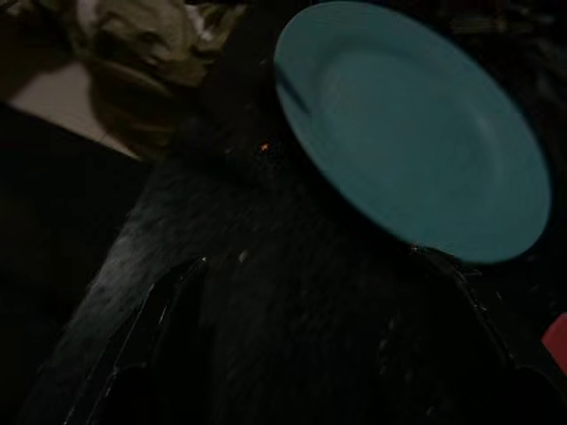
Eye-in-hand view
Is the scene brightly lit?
No, it's dim
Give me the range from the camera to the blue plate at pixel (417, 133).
23 cm.
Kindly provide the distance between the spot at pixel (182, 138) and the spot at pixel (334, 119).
8 cm.
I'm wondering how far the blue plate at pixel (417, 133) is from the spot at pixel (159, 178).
16 cm.
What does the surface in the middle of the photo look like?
Dark, speckled countertop
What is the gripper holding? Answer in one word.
Nothing
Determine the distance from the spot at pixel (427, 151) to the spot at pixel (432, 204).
4 cm.
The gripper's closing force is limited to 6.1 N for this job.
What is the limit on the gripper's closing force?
6.1 N
